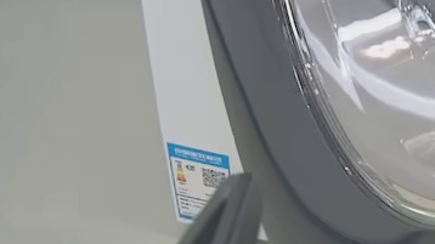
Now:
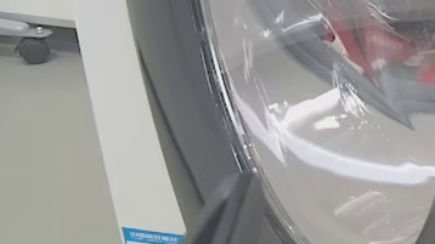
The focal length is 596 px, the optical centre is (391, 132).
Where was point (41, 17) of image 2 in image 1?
out of view
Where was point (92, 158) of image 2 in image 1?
[139, 70]
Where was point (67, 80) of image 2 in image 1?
out of view
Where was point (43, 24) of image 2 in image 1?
out of view
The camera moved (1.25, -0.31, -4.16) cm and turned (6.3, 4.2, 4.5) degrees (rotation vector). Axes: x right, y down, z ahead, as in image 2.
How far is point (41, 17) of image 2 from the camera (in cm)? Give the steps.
Match in image 1: out of view, so can't triangulate
Estimated depth ≈ 109.5 cm
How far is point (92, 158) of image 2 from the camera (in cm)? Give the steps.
Match in image 1: (139, 70)
Lens distortion: small
With the camera's turn undone = (139, 70) rotated by (-6.3, -4.2, -4.5) degrees = (85, 157)
Disparity in x = 85 − 92 = -7 px, too small to triangulate
Estimated depth ≈ 86.6 cm
